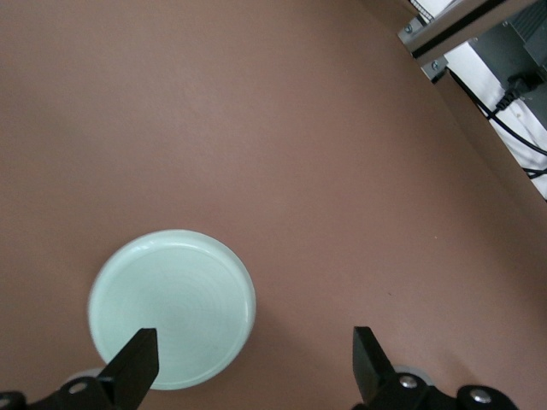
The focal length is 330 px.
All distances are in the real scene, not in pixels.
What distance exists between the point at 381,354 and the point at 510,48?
0.493 m

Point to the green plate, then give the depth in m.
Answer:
(172,298), 0.370 m

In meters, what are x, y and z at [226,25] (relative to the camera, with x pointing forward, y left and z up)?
(0.377, 0.057, 0.211)

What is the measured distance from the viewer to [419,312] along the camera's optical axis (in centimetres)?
44.7

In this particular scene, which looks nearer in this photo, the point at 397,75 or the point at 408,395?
the point at 408,395

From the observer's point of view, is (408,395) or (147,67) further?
(147,67)

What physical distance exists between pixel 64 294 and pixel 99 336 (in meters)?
0.059

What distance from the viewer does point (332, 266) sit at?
41.8cm

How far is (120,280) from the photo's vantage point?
358mm

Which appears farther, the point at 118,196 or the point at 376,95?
the point at 376,95

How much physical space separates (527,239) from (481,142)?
0.532 ft

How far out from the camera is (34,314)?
0.349 meters

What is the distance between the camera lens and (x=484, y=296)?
0.468 meters

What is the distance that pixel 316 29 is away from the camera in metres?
0.400

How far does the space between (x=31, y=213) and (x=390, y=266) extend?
42.3 centimetres

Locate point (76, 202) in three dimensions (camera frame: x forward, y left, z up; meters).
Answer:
(0.353, 0.214, 0.006)

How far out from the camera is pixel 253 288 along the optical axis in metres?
0.398

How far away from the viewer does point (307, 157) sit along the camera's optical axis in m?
0.405
